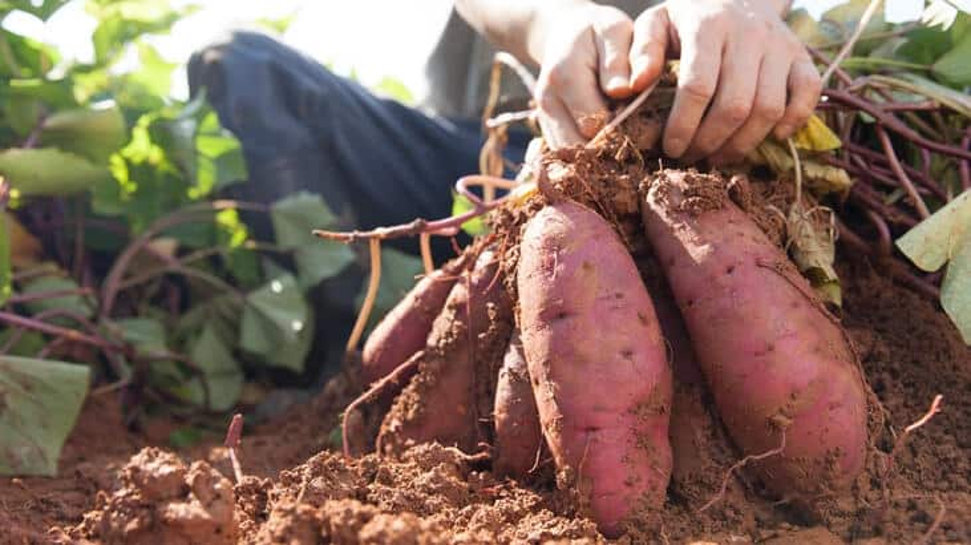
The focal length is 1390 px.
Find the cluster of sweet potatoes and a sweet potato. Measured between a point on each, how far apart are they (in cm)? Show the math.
Cluster of sweet potatoes: at (626, 354), depth ≈ 79.9 cm
Sweet potato: at (594, 362), depth ≈ 79.8 cm
Difference across the image ≈ 1.9 cm
Depth difference = 79.9 - 79.8 = 0.1 cm
Total distance = √(difference across the image² + depth difference²) = √(1.9² + 0.1²) = 1.9 cm
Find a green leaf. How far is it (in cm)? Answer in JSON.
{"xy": [276, 323], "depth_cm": 123.2}
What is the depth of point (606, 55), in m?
0.89
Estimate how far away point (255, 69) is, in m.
1.39
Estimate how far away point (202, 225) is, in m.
1.35
